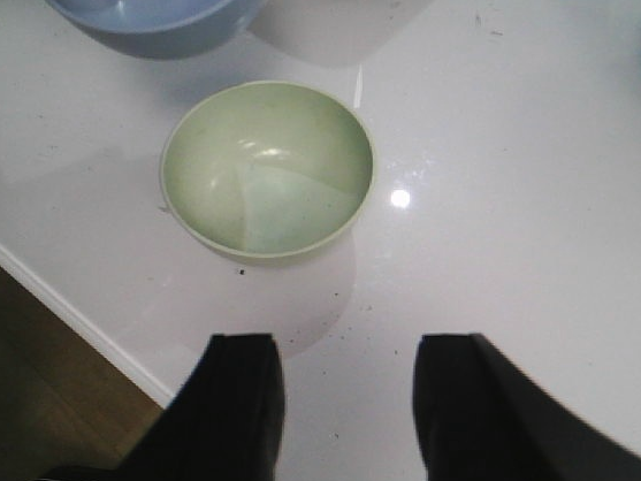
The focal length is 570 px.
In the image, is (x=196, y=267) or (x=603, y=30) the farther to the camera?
(x=603, y=30)

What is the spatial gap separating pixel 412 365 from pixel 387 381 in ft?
0.06

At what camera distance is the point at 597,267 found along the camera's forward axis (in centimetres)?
38.5

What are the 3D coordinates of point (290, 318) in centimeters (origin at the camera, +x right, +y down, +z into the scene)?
(-1.9, 5.0, 36.6)

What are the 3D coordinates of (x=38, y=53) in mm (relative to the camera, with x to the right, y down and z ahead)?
(-230, -153, 470)

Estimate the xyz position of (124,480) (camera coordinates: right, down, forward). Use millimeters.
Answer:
(-26, 32, 78)

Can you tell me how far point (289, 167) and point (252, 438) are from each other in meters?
0.33

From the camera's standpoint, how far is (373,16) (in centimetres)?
49.8

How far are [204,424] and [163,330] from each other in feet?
0.94

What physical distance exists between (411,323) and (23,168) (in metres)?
0.30

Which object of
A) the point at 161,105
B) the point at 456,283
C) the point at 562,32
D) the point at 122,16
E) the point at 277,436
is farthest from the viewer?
the point at 562,32

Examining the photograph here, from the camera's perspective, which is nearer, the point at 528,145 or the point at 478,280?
the point at 478,280

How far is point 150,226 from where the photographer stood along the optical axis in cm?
39.6

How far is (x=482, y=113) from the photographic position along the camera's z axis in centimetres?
44.8

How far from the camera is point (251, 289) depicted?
0.37 m

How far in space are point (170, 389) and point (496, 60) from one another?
0.36 m

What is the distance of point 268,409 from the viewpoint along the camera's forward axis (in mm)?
99

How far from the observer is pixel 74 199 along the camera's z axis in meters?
0.41

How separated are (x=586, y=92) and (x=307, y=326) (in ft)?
0.99

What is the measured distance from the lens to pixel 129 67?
1.523 feet

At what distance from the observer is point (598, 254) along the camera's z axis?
390mm

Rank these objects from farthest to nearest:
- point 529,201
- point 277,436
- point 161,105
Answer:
1. point 161,105
2. point 529,201
3. point 277,436
